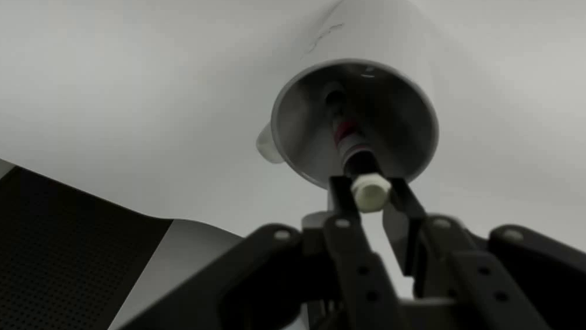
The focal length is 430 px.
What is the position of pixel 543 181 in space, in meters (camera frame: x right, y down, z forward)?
(0.214, 0.014, 0.366)

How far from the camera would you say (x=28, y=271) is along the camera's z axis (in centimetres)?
74.7

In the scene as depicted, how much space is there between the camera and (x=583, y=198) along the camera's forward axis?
1.210 feet

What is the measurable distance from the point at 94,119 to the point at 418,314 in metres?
0.421

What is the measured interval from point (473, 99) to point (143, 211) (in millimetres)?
388

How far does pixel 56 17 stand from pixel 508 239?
391 millimetres

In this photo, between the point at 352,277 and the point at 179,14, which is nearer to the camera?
the point at 352,277

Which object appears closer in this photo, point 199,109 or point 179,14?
point 179,14

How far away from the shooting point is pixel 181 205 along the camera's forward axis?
0.496 meters

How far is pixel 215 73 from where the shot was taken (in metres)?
0.367

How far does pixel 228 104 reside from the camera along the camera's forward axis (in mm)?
387

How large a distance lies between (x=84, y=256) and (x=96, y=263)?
1.06 inches

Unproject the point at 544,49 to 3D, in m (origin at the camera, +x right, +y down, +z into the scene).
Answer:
(0.174, -0.080, 0.294)

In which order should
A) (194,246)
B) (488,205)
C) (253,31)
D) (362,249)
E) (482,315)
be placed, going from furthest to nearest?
(194,246), (488,205), (253,31), (362,249), (482,315)

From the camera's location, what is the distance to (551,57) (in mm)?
297

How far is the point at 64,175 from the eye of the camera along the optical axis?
50.7 cm

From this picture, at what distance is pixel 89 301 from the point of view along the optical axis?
0.742 metres

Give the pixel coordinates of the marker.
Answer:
[359,162]
